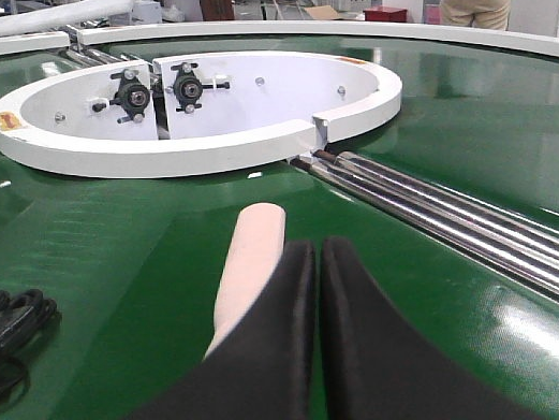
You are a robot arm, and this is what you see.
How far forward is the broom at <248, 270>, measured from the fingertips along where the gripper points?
18.9 cm.
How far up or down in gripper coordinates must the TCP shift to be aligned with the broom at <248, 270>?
Down: 12.7 cm.
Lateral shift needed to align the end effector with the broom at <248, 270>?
Left: 3.9 cm.
